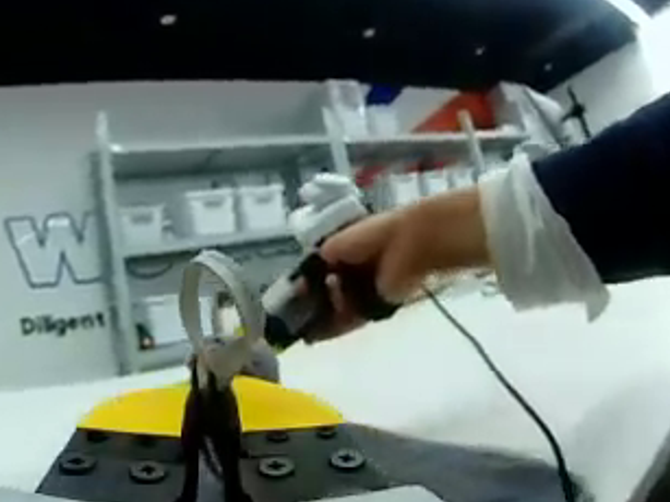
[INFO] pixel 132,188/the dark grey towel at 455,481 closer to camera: the dark grey towel at 455,481
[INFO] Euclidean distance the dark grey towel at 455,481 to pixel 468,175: 3.8 meters
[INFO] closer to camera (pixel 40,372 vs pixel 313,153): pixel 40,372
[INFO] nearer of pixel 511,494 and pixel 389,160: pixel 511,494
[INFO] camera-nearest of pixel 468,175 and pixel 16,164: pixel 16,164
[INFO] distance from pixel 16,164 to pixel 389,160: 2.9 meters
